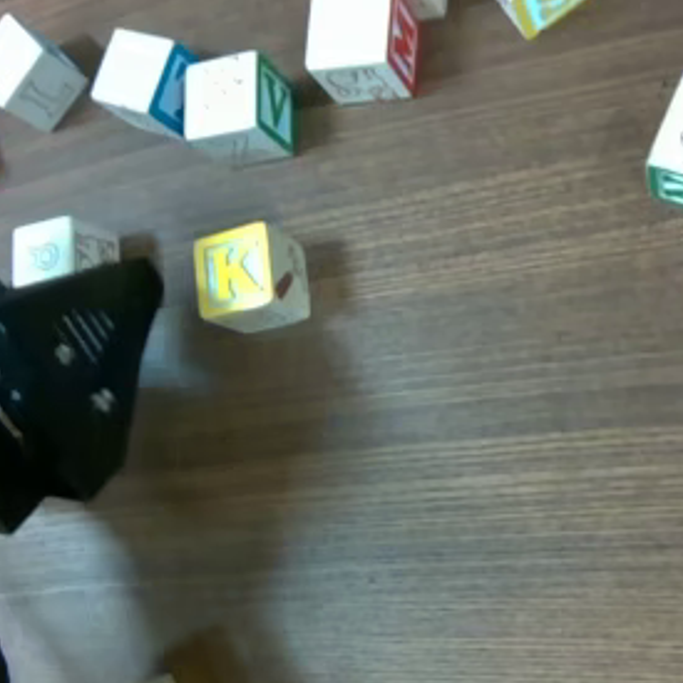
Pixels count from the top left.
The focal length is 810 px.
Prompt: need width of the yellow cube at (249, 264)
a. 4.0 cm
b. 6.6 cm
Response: a.

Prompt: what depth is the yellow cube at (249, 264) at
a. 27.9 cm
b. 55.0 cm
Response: a.

